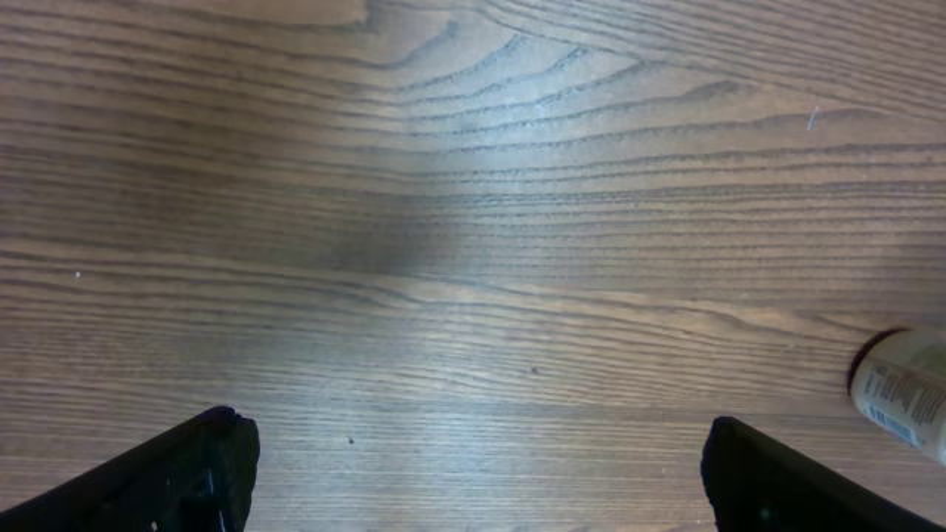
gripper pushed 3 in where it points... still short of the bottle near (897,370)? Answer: yes
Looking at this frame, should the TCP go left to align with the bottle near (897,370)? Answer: no
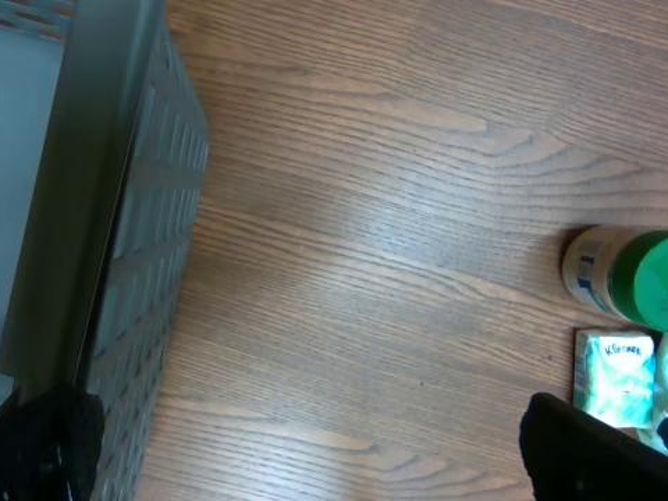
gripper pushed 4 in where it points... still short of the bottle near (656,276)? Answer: yes
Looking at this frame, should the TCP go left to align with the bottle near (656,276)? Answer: no
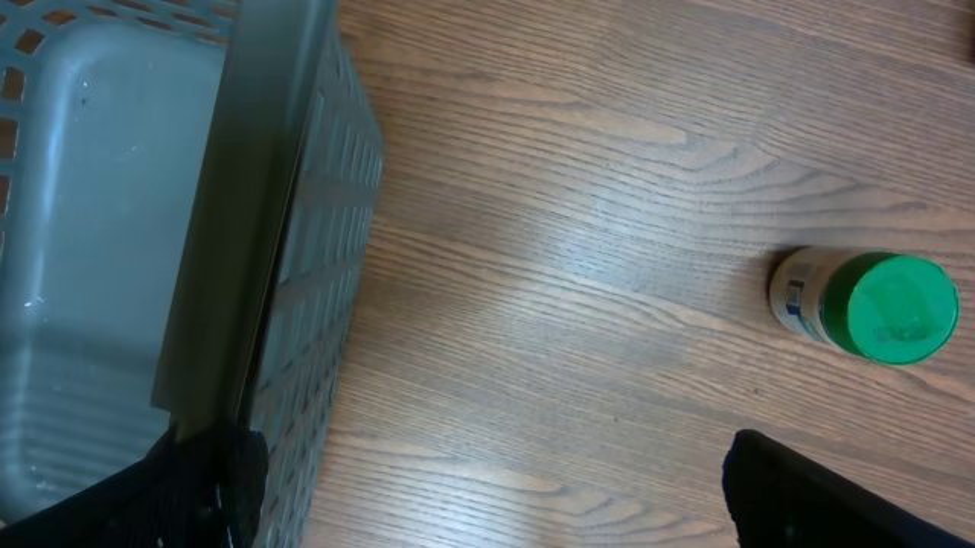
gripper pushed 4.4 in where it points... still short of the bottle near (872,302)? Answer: yes
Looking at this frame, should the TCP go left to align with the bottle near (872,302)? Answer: no
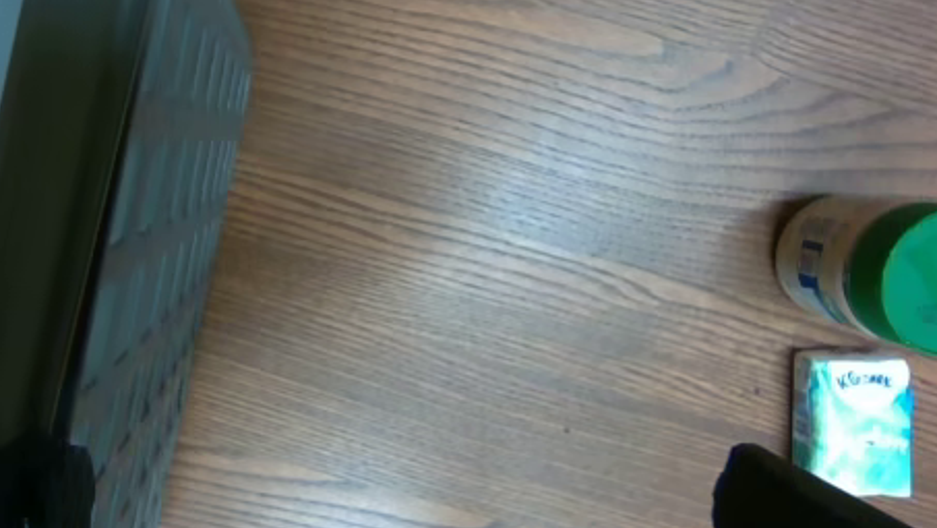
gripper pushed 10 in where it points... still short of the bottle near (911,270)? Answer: no
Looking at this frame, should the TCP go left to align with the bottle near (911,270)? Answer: no
